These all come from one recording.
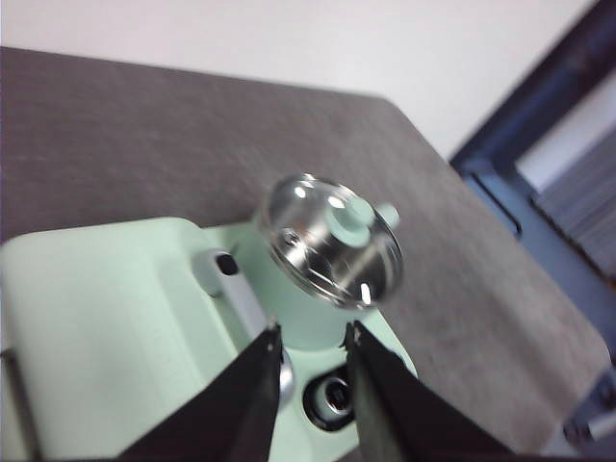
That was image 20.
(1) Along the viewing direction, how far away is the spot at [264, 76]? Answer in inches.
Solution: 33.9 inches
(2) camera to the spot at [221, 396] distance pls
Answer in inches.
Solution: 3.3 inches
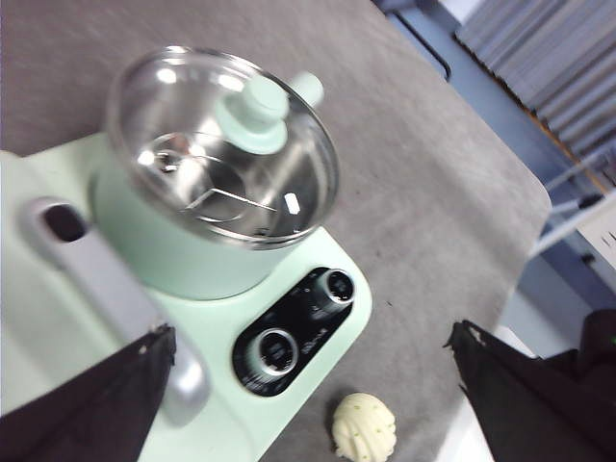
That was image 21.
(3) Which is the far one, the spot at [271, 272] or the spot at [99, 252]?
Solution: The spot at [271, 272]
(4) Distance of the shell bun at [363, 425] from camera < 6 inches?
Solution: No
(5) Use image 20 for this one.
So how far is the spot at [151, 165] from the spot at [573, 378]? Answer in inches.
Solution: 29.1 inches
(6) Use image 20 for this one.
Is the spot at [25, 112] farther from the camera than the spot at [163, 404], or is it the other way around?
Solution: The spot at [25, 112]
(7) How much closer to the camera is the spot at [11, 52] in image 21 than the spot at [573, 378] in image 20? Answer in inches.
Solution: 12.6 inches
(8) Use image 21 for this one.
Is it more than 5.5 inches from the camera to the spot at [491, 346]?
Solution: No
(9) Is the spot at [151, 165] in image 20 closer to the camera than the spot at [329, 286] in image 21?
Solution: No
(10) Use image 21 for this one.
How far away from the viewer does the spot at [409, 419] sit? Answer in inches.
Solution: 16.7 inches
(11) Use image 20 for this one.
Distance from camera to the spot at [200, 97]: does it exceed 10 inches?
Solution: Yes
